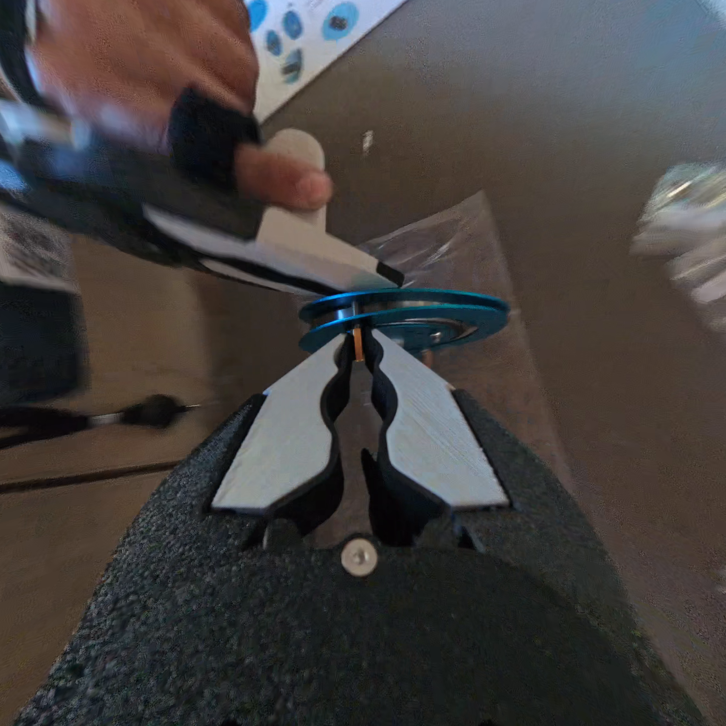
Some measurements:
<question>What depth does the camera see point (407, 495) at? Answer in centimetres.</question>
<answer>Around 6.8 centimetres.</answer>
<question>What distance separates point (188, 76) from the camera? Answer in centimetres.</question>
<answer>Around 11.0 centimetres.</answer>
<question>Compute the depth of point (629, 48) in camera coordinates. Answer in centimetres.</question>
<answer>Around 21.4 centimetres.</answer>
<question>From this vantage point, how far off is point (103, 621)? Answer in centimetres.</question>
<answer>Around 4.7 centimetres.</answer>
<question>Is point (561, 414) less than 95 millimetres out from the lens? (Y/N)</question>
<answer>N.</answer>
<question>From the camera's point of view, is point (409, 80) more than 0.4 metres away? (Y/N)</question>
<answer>N.</answer>
